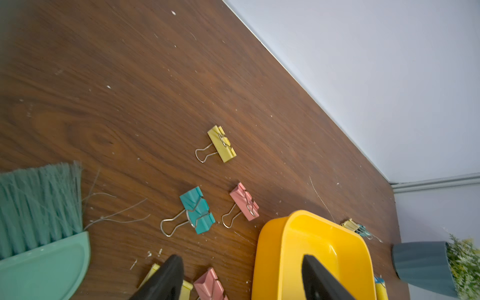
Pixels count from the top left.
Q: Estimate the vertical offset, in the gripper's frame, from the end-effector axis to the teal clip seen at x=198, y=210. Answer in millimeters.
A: Move 59 mm down.
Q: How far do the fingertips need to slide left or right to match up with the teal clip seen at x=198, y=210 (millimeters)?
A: Just about 53 mm to the left.
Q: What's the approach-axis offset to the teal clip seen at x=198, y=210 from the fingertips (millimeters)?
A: 100 mm.
